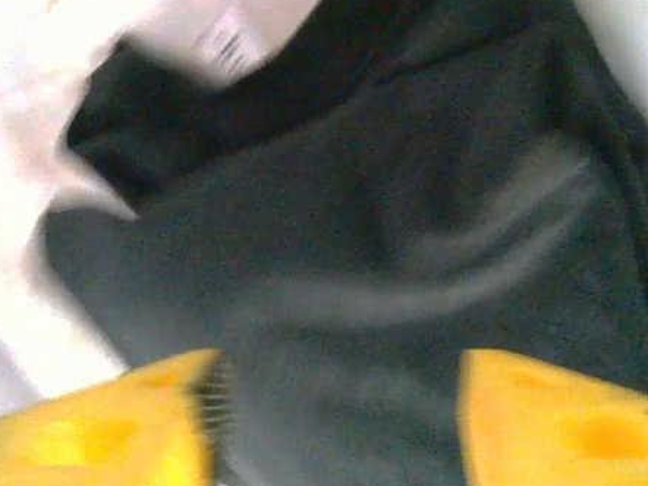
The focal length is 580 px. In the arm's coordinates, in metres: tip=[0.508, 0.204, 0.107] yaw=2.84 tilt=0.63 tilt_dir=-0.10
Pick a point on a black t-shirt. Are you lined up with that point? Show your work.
Black t-shirt: pixel (436, 182)
Going straight down, the gripper lands at: (522, 164)
Error right in the picture ≈ -0.022 m
Error up in the picture ≈ -0.013 m
Picture right, in the arm's axes = (cos(yaw), sin(yaw)) = (cos(2.84), sin(2.84)) = (-0.955, 0.297)
Picture up, in the arm's axes = (-sin(yaw), cos(yaw)) = (-0.297, -0.955)
Move = error right · picture right + error up · picture up = -0.022 · (-0.955, 0.297) + (-0.013) · (-0.297, -0.955) = (0.025, 0.006) m
Goal = tip + move = (0.508, 0.204) + (0.025, 0.006) = (0.533, 0.210) m
Length of the move = √(0.025² + 0.006²) = 0.026 m
Lined up (within 0.02 m)? 0.026 ≥ 0.02, so no
